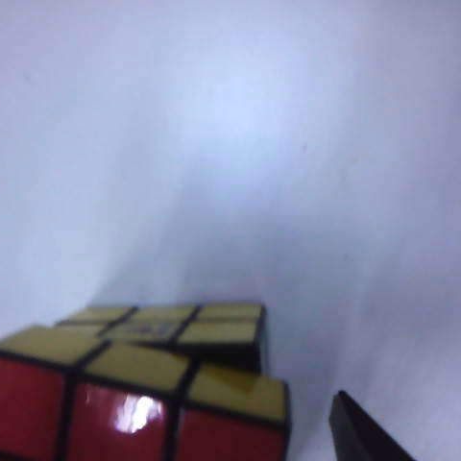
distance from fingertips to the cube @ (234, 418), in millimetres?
25 mm, roughly.
